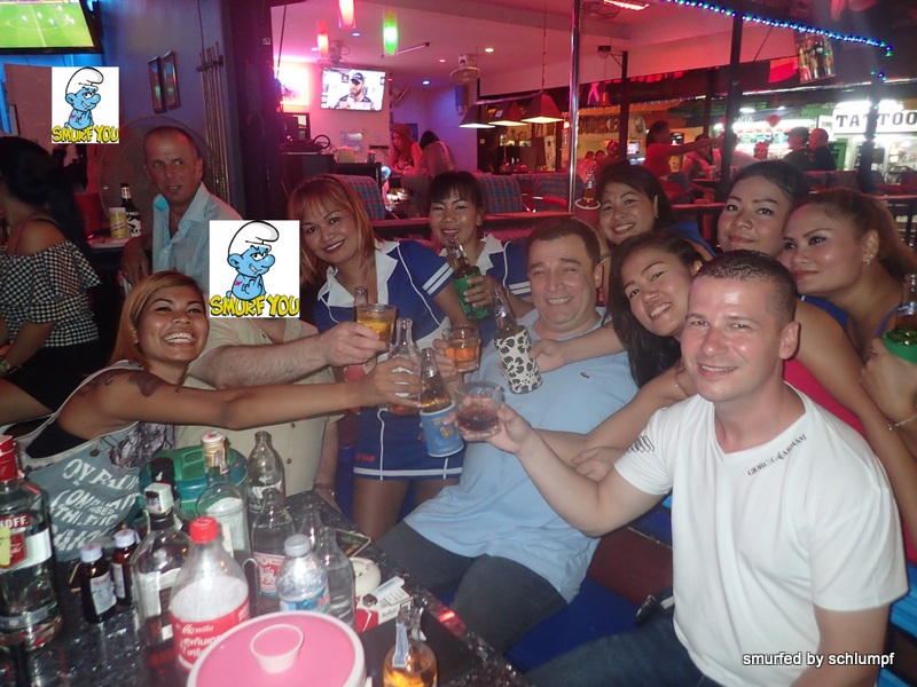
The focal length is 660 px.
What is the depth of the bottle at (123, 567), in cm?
109.0
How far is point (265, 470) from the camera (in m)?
1.208
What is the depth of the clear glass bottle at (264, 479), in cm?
124.0
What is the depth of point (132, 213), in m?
2.537
